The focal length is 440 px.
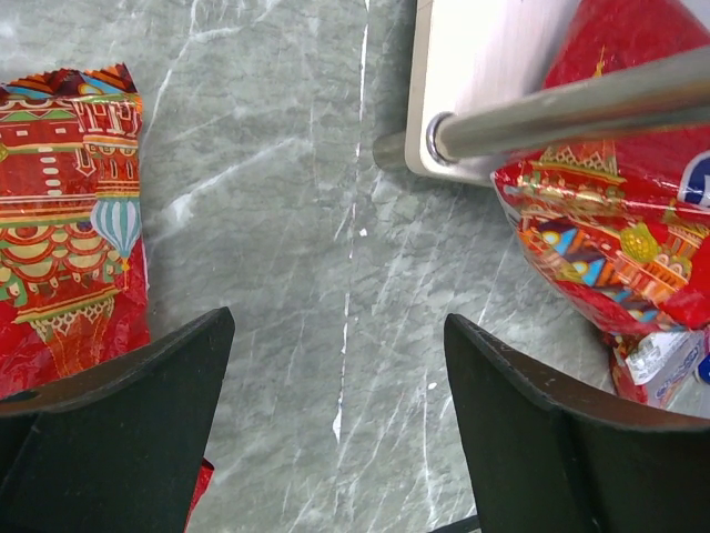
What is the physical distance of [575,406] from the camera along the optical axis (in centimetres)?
7.2

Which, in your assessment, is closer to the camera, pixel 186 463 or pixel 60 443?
pixel 60 443

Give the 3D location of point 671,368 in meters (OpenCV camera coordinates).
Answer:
(0.311, 0.096, 0.419)

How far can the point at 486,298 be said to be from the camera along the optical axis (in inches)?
14.71

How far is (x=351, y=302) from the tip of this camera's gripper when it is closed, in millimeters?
159

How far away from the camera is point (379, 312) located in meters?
0.321

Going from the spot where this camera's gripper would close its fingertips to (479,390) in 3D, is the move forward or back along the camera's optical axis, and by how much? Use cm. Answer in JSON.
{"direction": "back", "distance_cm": 4.2}

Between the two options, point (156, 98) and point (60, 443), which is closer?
point (60, 443)

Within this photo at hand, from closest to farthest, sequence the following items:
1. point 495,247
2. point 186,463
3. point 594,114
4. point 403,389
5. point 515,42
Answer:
point 186,463 < point 594,114 < point 515,42 < point 403,389 < point 495,247

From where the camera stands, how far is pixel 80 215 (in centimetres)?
17.4

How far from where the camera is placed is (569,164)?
8.90 inches

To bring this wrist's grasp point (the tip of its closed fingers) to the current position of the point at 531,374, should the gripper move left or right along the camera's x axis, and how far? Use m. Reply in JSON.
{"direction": "right", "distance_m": 0.043}

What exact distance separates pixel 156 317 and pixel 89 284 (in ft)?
0.218

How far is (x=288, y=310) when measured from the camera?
285 millimetres

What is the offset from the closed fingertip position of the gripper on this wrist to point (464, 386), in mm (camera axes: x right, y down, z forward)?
(37, 15, -27)

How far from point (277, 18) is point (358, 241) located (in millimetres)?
148

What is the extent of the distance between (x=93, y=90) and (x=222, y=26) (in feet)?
0.329

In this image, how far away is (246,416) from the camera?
0.917 ft

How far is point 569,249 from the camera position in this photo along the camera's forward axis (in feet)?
0.710

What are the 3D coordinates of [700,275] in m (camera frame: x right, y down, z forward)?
(0.174, 0.003, 0.216)

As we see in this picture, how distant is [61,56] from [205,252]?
0.119 m

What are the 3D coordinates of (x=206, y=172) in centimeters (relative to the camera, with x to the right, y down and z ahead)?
(-8.5, -5.6, 25.0)

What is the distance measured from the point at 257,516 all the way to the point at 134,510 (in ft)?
0.784

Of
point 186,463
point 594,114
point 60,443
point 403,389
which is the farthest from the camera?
point 403,389

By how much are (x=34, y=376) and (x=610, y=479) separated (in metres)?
0.186

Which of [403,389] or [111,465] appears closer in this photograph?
[111,465]

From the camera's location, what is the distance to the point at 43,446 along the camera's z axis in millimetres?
60
